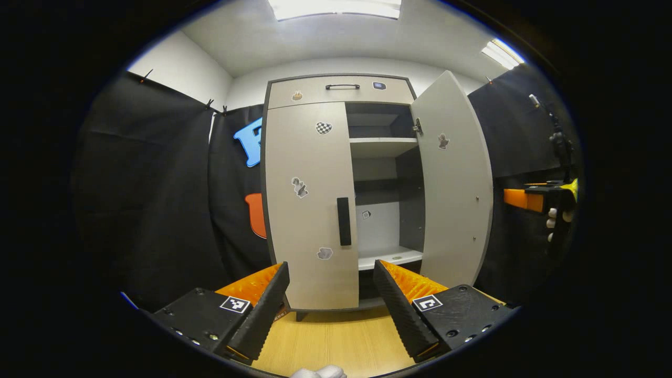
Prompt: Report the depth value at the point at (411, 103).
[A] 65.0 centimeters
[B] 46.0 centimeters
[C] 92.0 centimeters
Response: [B] 46.0 centimeters

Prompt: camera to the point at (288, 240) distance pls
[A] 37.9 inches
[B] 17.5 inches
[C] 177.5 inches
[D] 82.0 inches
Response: [B] 17.5 inches

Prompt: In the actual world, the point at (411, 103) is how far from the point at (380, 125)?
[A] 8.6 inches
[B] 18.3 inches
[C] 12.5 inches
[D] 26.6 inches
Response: [A] 8.6 inches

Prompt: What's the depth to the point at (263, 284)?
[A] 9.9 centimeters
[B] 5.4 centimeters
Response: [A] 9.9 centimeters

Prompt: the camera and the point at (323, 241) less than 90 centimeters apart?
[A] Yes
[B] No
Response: [A] Yes

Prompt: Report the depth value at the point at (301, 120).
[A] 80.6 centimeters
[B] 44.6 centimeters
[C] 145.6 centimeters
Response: [B] 44.6 centimeters

